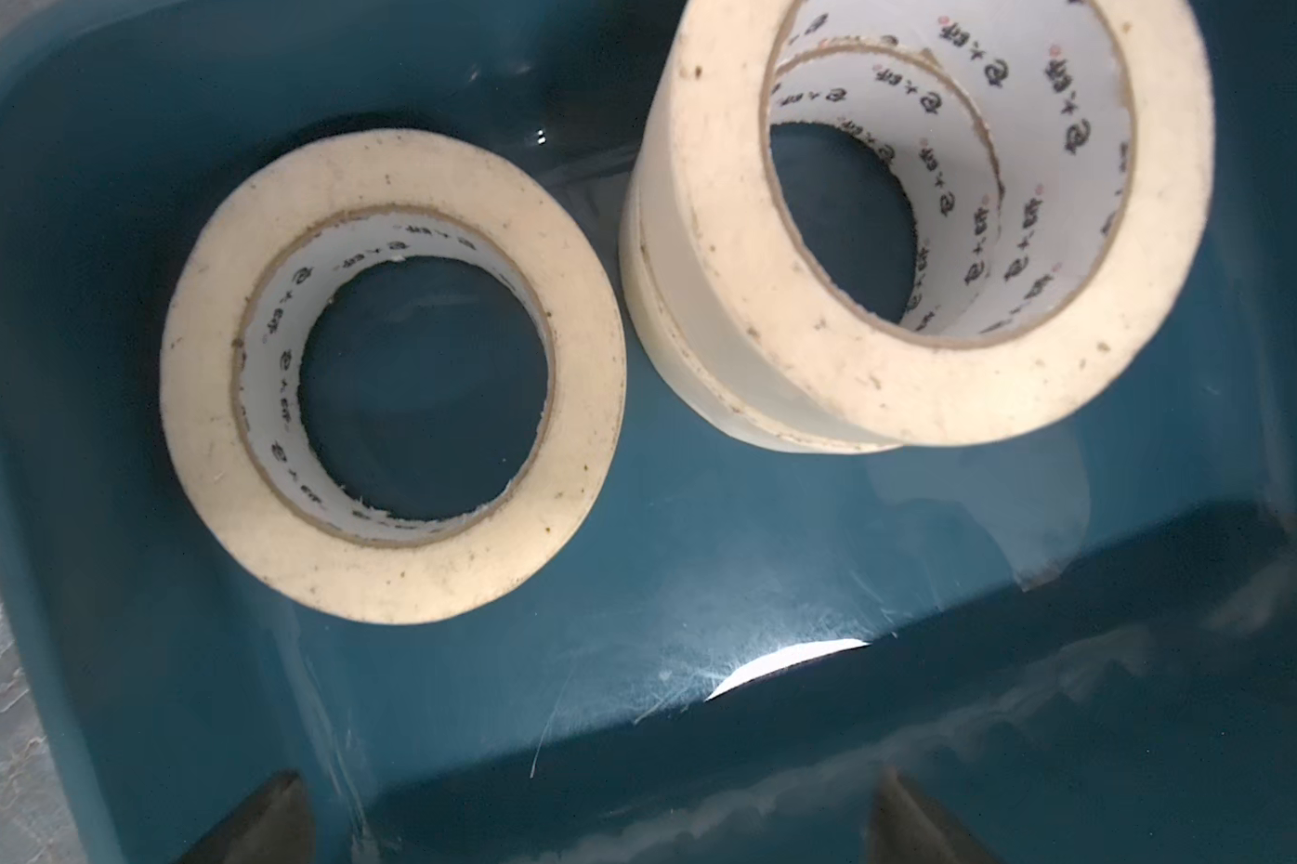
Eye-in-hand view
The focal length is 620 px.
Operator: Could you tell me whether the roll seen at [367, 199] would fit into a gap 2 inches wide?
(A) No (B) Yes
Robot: (A) No
